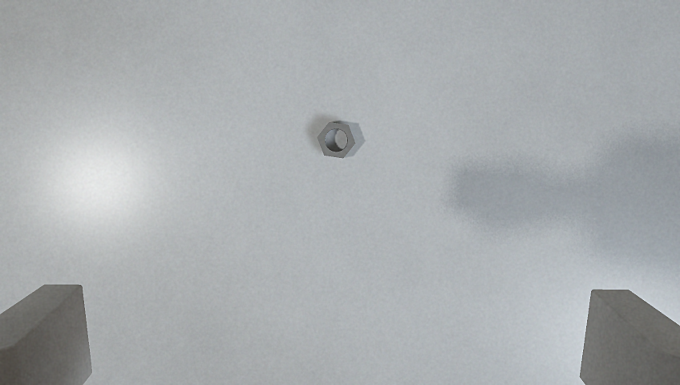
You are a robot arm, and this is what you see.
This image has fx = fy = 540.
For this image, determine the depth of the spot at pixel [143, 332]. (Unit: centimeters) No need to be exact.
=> 27cm
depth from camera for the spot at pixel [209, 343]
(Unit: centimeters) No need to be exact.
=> 27cm
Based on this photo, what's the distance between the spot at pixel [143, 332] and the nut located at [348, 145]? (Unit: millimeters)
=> 139mm
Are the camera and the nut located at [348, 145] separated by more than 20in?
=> no
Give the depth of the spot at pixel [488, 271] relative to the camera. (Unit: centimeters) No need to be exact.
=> 27cm
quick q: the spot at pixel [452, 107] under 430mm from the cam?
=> yes
